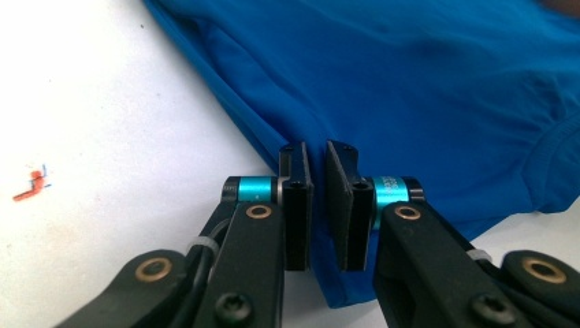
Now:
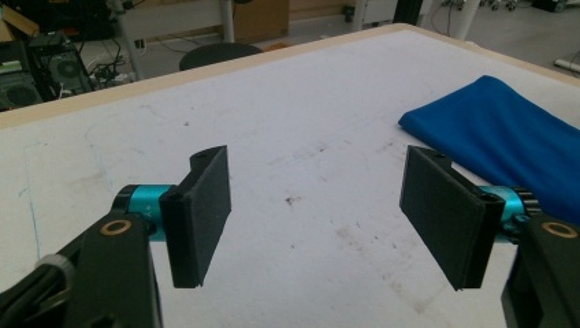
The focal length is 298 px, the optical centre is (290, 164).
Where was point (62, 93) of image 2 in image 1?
out of view
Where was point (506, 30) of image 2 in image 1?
out of view
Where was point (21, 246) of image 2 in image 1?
out of view
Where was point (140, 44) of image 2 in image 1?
out of view
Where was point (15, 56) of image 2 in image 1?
out of view
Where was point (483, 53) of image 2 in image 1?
out of view
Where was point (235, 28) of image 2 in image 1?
out of view
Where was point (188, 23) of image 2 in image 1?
out of view
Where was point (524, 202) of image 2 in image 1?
on the gripper
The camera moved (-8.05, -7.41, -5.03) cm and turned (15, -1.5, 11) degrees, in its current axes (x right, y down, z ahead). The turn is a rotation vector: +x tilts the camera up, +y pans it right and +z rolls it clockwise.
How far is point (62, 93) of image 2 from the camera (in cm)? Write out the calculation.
Same point in image 1: out of view, so can't triangulate
Estimated depth ≈ 132.1 cm
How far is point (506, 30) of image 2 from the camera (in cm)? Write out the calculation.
Same point in image 1: out of view, so can't triangulate
Estimated depth ≈ 266.9 cm
